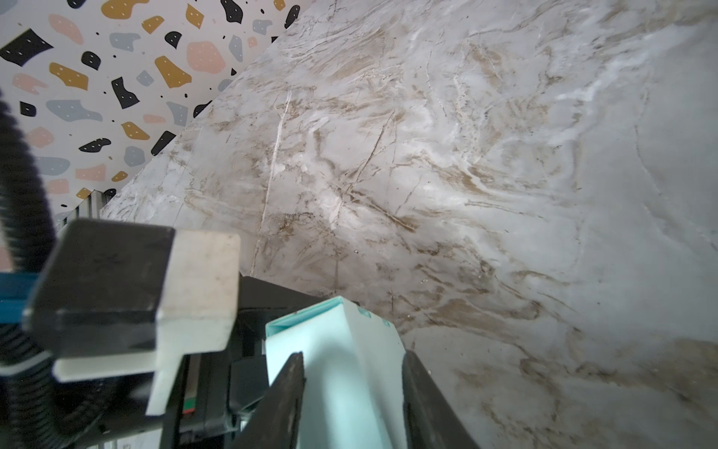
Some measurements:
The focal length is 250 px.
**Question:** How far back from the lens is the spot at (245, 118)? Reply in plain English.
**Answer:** Approximately 38.7 centimetres.

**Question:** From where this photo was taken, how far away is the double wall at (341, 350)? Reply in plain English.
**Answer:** Maybe 10.6 centimetres.

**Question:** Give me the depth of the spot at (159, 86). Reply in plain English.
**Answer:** Looks like 45.3 centimetres.

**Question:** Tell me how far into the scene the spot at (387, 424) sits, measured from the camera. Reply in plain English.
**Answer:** Roughly 9.2 centimetres from the viewpoint.

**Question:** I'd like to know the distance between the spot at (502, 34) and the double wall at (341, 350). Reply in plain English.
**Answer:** About 33.4 centimetres apart.

